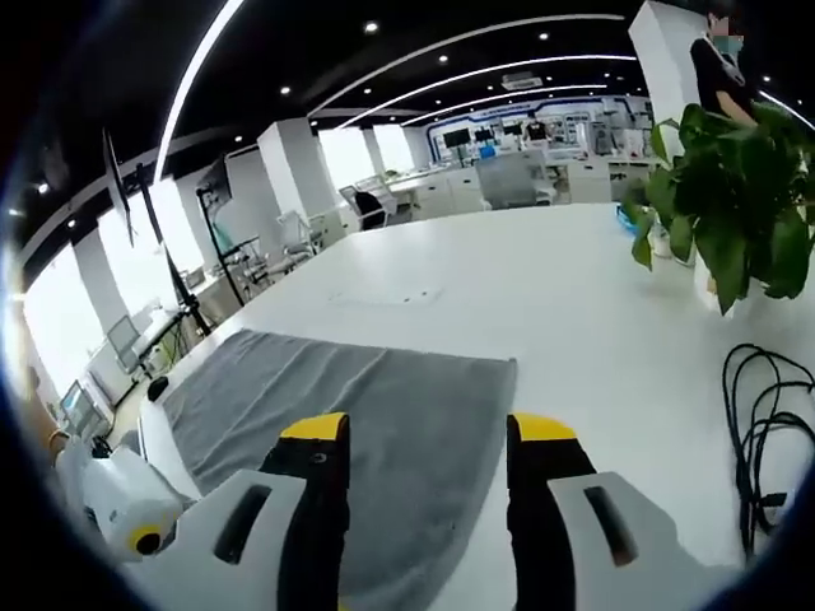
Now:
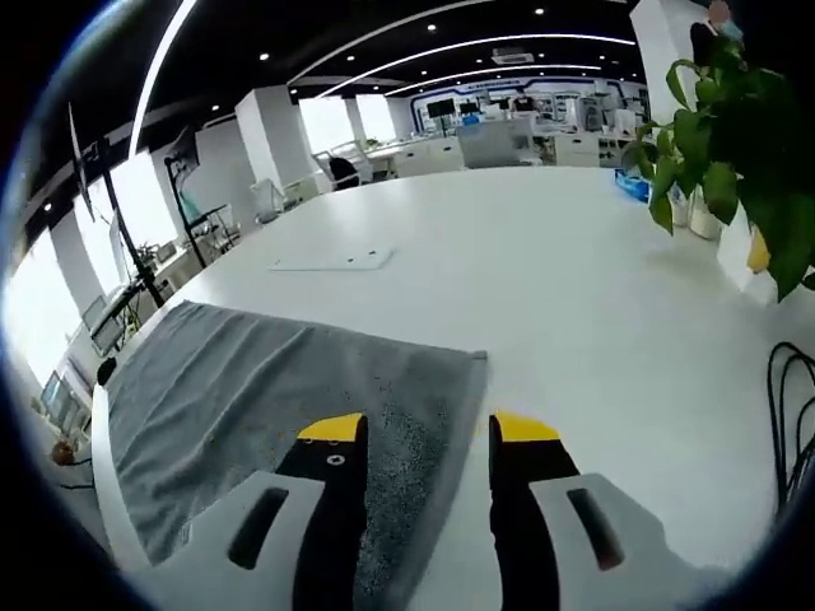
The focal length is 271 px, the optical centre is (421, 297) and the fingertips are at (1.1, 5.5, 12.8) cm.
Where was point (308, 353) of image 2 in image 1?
[391, 370]
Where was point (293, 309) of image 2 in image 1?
[363, 338]
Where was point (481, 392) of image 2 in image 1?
[512, 396]
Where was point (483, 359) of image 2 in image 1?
[514, 367]
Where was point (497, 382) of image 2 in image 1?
[523, 384]
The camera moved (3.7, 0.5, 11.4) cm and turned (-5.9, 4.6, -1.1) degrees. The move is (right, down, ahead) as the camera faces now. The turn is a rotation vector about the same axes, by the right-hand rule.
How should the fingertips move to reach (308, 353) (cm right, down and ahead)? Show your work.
Same point in image 1: (391, 370)
Lens distortion: too large to triangulate
Estimated depth ~ 23.0 cm
Right of the camera ~ -10.4 cm
Down from the camera ~ 5.1 cm
From the fingertips = (right, down, depth) - fingertips = (-10.4, 5.1, 23.0) - (1.1, 5.5, 12.8) = (-11.5, -0.4, 10.2) cm
If I closed now, would that point be between the fingertips? no
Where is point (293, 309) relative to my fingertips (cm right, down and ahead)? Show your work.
Same point in image 1: (363, 338)
Lens distortion: too large to triangulate
Estimated depth ~ 30.5 cm
Right of the camera ~ -15.7 cm
Down from the camera ~ 1.5 cm
From the fingertips = (right, down, depth) - fingertips = (-15.7, 1.5, 30.5) - (1.1, 5.5, 12.8) = (-16.8, -4.0, 17.7) cm
If I closed now, would that point be between the fingertips? no
